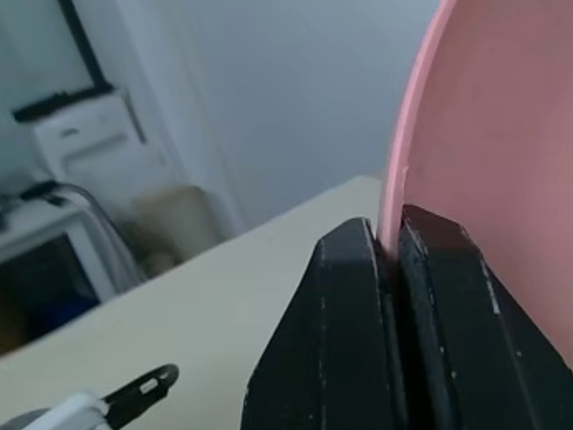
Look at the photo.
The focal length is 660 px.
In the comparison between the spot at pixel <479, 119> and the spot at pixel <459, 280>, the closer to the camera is the spot at pixel <459, 280>.
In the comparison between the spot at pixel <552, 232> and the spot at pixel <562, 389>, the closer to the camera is the spot at pixel <562, 389>.
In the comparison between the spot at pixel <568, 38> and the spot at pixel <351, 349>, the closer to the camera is the spot at pixel <351, 349>.
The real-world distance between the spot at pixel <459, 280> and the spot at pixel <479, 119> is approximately 5 cm.
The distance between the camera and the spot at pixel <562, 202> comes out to 12 cm.
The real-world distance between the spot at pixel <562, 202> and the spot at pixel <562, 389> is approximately 7 cm.
